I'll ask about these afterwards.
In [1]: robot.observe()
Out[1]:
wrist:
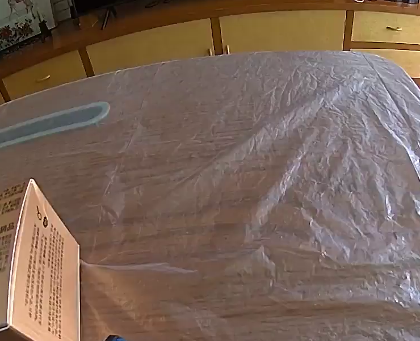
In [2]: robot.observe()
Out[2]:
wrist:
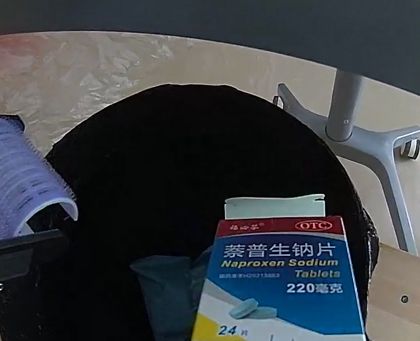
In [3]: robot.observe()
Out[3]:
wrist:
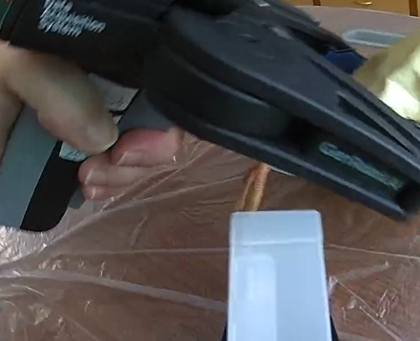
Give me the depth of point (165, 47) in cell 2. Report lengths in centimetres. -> It's 129.3 cm away.
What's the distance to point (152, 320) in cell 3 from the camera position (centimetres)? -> 15.6 cm, roughly.
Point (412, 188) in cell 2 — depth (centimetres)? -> About 85.1 cm from the camera.
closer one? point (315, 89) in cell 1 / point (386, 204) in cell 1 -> Closer: point (386, 204) in cell 1
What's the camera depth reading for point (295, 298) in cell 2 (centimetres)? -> Close to 8.7 cm.
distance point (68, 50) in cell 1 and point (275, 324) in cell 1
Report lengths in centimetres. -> Roughly 159.0 cm in a straight line.
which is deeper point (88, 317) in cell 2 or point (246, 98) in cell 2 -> Probably point (88, 317) in cell 2.
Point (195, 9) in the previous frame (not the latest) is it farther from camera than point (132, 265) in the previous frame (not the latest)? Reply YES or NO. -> NO
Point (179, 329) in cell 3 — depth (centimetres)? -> I'd say 14.7 cm.
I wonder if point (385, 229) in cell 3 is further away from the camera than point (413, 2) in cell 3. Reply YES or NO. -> NO
